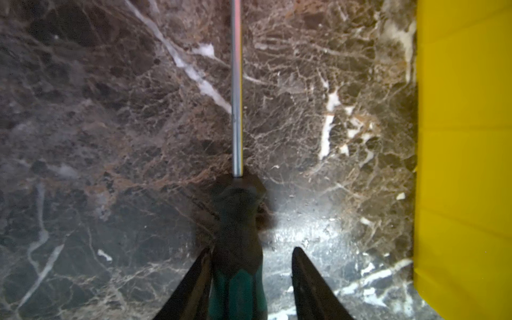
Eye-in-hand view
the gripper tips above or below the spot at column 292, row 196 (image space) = below
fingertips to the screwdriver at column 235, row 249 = 13mm
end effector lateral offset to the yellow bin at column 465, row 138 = right by 107mm
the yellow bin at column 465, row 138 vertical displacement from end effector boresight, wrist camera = up by 55mm
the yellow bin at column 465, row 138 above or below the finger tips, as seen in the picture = above
